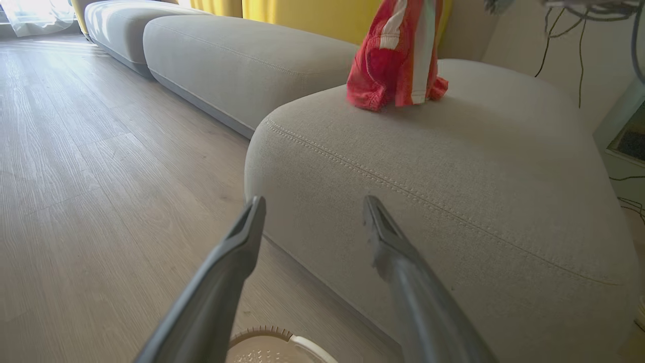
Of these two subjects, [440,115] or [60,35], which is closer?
[440,115]

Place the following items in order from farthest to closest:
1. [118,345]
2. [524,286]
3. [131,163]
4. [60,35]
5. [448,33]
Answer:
[60,35], [448,33], [131,163], [118,345], [524,286]

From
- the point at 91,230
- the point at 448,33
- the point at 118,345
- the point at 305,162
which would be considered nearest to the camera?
the point at 305,162

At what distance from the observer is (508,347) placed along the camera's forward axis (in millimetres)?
260

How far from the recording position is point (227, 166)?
0.861 metres

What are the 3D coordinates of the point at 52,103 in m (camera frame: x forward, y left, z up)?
(1.131, 1.304, 0.346)

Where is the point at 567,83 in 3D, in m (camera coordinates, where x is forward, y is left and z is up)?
(1.064, -1.136, 0.417)

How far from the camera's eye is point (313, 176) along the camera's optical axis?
36.2cm

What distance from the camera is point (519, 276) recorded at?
0.246 metres

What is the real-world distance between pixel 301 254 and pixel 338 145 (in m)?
0.214

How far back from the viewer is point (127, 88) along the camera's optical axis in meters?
1.347

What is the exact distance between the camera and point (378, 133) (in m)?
0.362

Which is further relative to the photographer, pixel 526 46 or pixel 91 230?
pixel 526 46

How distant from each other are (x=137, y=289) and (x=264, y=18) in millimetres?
1450

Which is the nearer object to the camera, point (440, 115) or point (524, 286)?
point (524, 286)

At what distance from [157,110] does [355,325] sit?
4.103 ft

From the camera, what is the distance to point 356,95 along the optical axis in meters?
0.411

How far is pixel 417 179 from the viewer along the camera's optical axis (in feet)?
1.004

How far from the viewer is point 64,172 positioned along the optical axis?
2.472 ft

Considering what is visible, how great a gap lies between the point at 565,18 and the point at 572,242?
1.292 meters

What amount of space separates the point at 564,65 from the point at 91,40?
3.341 metres

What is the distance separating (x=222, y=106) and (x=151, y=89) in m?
0.759

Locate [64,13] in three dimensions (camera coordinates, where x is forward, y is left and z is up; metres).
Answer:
(2.357, 2.651, 1.673)
